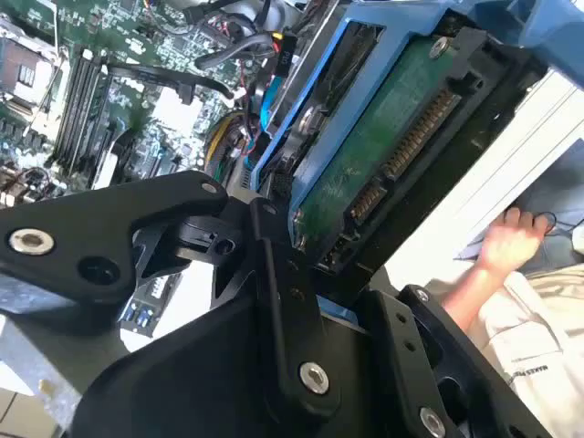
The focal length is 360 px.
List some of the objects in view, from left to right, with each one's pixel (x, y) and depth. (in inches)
- green computer motherboard: [124, 30]; 14.5 in
- black cable connector: [289, 42]; 7.4 in

